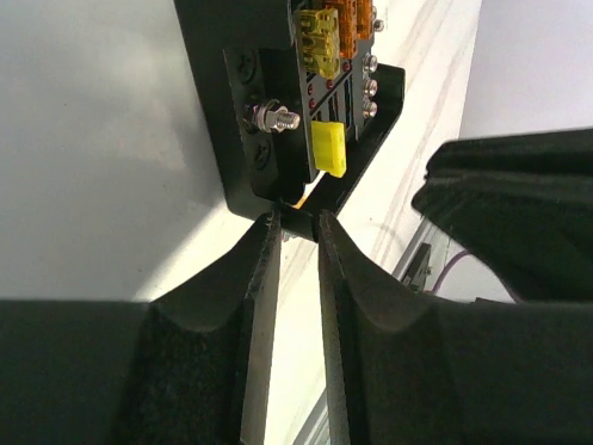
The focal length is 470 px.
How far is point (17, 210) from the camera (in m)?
0.09
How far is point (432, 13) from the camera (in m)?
0.35
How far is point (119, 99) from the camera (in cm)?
10.7
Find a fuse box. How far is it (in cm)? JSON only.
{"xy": [280, 22], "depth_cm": 10.2}
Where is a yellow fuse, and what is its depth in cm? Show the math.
Location: (328, 135)
Edge pixels: (313, 149), (345, 149)
Apparent span = 345 - 313 = 32 px
Actual span: about 1.0 cm
Depth = focal length * actual span / apparent span = 470 * 1.0 / 32 = 14.7 cm
